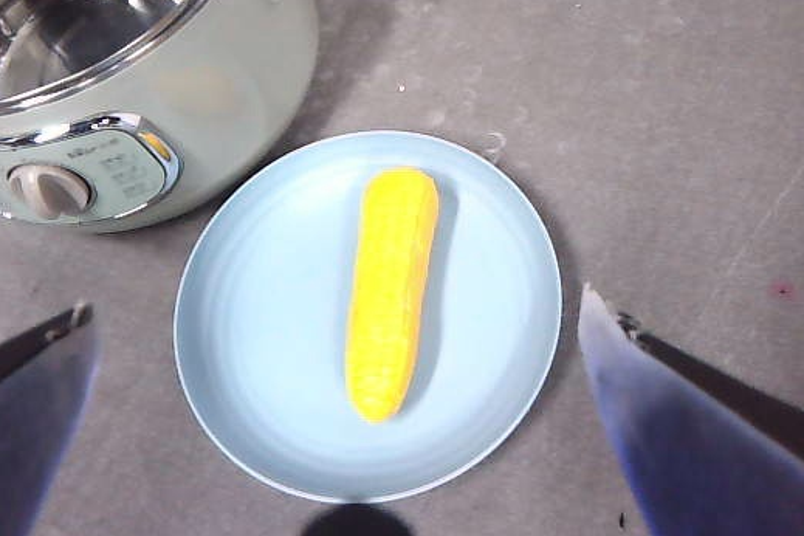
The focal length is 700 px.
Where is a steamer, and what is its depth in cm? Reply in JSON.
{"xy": [226, 68], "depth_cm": 36.0}
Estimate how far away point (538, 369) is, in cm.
31.9
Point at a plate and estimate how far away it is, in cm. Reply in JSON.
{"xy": [271, 332], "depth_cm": 37.6}
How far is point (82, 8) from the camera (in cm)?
48.2
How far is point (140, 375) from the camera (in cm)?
38.6
